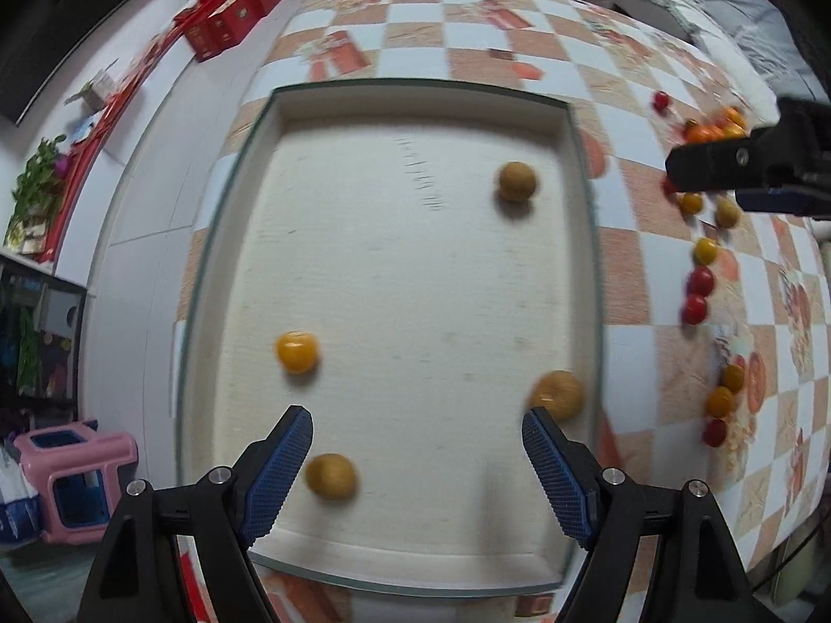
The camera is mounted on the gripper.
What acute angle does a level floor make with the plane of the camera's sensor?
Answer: 12°
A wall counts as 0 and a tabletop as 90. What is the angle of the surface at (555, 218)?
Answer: 90°
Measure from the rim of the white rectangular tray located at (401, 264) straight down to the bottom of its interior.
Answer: 26 mm
